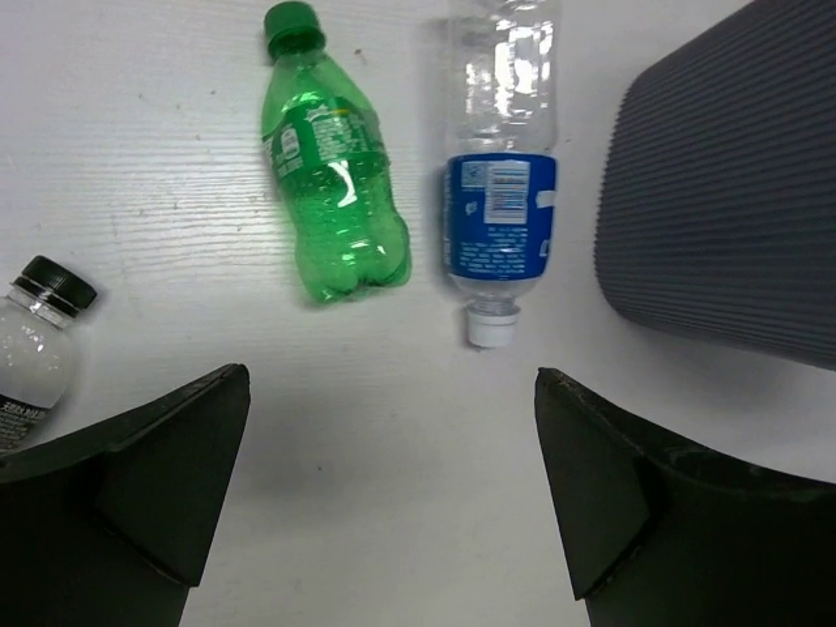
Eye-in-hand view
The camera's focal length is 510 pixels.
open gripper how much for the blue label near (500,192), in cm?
6.0 cm

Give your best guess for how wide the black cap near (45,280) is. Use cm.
1.7 cm

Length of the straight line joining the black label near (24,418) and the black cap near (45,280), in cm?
6.5 cm

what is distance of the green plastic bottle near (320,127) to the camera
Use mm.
248 mm

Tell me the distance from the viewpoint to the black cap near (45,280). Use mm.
242 mm

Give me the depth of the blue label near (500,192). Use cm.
27.8 cm

